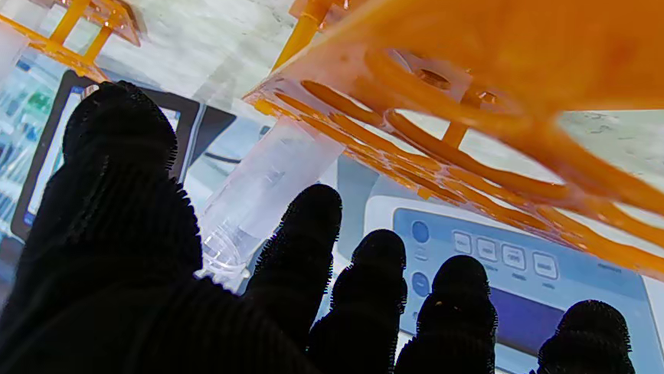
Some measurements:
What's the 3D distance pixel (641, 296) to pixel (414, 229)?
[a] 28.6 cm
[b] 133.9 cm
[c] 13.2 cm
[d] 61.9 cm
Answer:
[a] 28.6 cm
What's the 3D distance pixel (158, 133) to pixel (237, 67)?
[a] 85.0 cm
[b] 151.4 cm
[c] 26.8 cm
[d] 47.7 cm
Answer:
[c] 26.8 cm
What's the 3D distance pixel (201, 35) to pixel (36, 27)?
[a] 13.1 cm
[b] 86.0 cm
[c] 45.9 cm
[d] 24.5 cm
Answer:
[a] 13.1 cm
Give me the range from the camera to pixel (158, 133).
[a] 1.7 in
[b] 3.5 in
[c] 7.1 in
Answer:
[b] 3.5 in
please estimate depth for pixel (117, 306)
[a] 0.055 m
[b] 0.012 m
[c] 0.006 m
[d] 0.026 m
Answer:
[a] 0.055 m
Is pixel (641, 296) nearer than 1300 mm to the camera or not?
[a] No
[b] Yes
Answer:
[b] Yes
